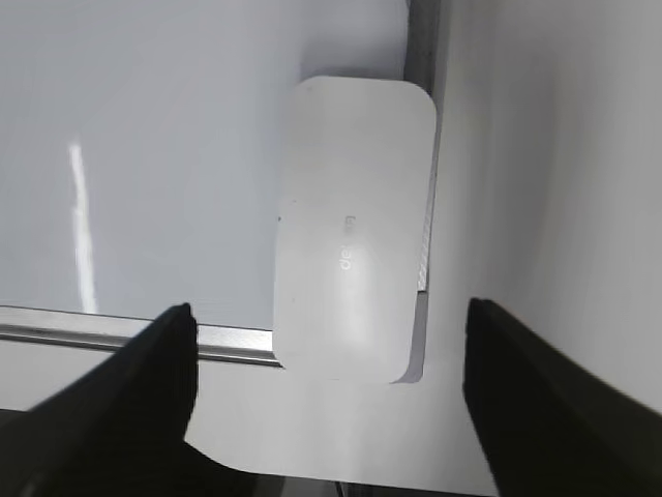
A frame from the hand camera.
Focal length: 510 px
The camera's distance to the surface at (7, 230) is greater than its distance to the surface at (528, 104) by 1.4 inches.
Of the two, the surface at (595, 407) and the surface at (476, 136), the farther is the surface at (476, 136).
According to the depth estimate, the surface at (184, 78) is 9.5 inches from the camera.
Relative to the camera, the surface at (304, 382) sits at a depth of 10.8 inches.
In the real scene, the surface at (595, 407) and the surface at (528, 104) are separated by 7.2 inches, point to point.
